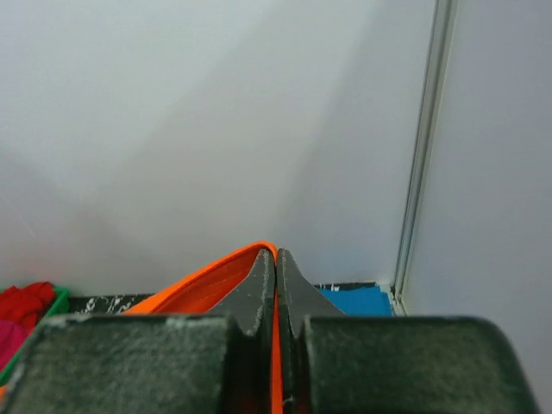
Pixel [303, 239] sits 0.890 m from the camera.
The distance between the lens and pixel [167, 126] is 0.714 m.
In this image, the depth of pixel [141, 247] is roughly 0.899 m.
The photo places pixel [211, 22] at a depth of 0.609 m.
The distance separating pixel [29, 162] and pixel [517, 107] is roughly 0.938 m.
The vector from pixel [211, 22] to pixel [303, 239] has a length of 0.536 m.
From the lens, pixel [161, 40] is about 0.623 m away.
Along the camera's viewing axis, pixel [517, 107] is 0.456 m out.
